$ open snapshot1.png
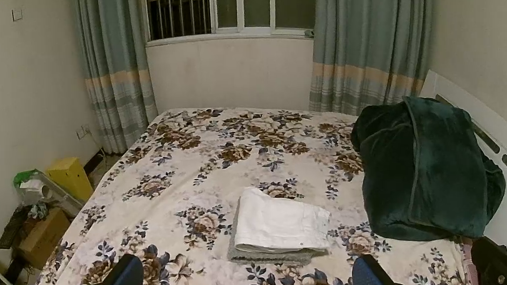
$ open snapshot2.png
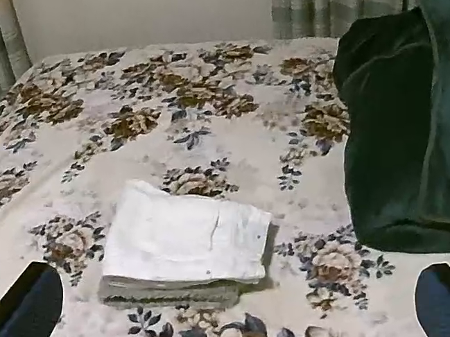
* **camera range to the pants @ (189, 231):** 75.2 centimetres
